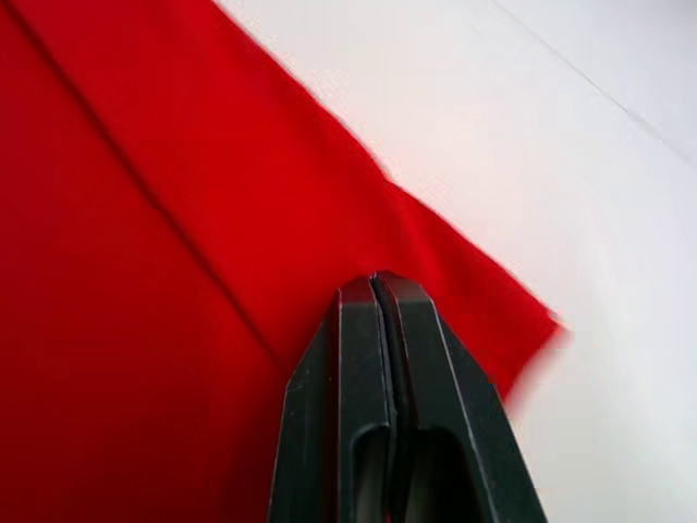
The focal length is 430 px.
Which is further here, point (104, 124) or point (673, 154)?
point (673, 154)

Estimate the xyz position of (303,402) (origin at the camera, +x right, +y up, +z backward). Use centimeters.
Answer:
(-0.6, -2.1, -6.1)

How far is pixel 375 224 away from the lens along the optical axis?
0.109 metres

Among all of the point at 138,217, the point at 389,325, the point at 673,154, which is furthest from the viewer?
the point at 673,154

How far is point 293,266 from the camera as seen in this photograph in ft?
0.323

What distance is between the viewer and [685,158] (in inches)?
8.95

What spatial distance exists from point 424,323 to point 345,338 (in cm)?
1.3

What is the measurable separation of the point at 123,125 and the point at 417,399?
0.094 m

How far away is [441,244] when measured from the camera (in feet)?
0.365

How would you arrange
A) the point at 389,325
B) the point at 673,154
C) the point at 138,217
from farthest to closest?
1. the point at 673,154
2. the point at 138,217
3. the point at 389,325

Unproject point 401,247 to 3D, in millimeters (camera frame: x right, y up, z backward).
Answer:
(14, 2, -108)

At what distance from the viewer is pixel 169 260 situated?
3.62 inches

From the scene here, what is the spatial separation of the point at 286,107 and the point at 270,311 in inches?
2.42

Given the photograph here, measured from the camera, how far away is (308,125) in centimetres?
12.0

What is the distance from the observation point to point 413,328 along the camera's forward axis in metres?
0.067

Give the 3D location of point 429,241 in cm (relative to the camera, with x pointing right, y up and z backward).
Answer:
(2.1, 0.4, -11.1)

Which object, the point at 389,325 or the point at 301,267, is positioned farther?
the point at 301,267

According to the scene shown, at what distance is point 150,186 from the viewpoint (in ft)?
0.320

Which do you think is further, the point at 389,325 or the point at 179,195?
the point at 179,195

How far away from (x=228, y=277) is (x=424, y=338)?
0.154 ft

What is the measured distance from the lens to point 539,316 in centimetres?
10.5
